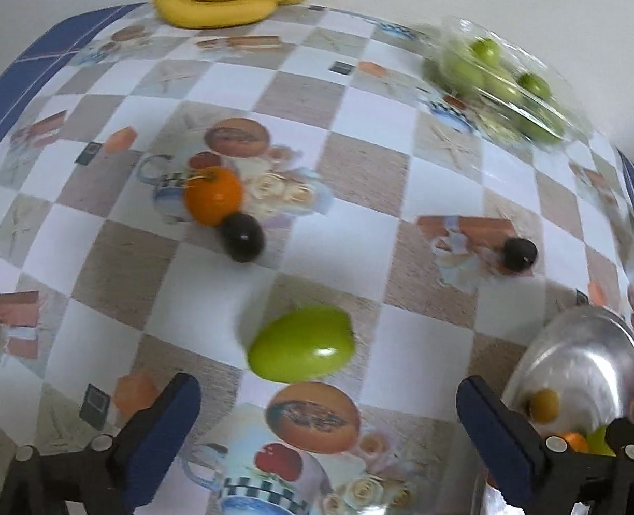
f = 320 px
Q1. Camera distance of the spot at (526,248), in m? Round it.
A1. about 0.19 m

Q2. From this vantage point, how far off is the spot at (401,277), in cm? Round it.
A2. about 20 cm

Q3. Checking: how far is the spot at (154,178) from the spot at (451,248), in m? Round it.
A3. about 0.22 m

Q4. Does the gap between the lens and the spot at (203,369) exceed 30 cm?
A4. no

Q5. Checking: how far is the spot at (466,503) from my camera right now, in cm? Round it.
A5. about 14 cm

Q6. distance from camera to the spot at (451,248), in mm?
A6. about 207 mm

